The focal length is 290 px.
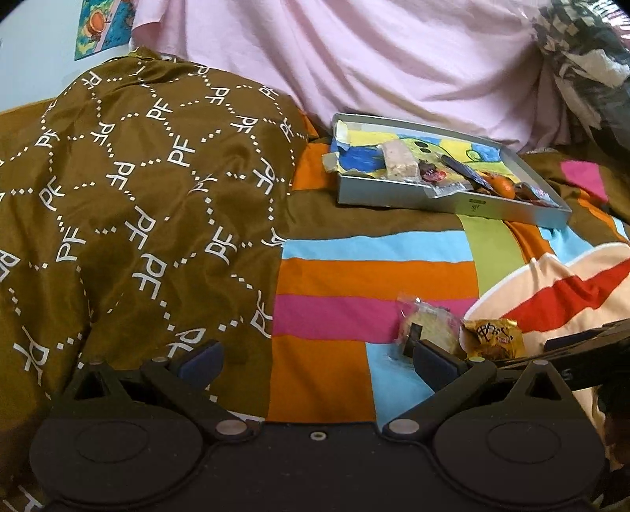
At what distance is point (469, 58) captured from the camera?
0.406m

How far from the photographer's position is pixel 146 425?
0.174 feet

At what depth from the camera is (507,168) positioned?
45.0cm

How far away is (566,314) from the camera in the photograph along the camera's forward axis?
23.2cm

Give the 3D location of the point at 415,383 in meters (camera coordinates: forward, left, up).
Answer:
(0.193, -0.070, -0.080)

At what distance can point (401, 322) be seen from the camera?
0.226 m

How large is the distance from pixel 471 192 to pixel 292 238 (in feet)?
0.701

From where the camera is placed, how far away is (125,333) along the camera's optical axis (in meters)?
0.157

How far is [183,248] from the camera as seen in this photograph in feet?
0.698

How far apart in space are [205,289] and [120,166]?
0.162 meters

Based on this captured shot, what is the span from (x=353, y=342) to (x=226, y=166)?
0.195m

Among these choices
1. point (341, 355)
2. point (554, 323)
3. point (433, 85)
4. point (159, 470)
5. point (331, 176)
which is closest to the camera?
point (159, 470)

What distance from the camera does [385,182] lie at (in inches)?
11.44

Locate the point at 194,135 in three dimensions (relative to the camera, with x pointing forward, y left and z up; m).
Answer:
(0.267, 0.131, 0.144)

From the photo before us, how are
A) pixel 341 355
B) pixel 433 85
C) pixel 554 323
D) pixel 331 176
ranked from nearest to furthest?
pixel 341 355, pixel 554 323, pixel 331 176, pixel 433 85

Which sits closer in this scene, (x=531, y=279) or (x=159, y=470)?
(x=159, y=470)

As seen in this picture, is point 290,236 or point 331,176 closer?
point 290,236

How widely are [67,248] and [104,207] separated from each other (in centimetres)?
5.5

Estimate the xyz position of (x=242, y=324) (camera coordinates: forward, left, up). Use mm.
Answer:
(189, 50, -35)

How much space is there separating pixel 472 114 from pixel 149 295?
588mm

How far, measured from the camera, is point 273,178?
0.934 feet

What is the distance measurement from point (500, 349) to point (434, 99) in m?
0.455

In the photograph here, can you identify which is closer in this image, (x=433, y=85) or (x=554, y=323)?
(x=554, y=323)
